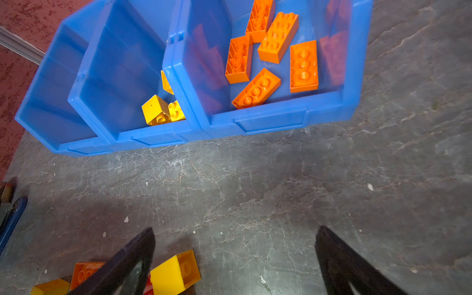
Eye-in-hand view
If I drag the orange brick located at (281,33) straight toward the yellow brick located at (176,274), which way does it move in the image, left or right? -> left
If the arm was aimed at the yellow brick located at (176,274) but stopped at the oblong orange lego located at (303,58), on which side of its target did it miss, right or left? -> right
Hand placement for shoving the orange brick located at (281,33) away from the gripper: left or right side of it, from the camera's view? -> left
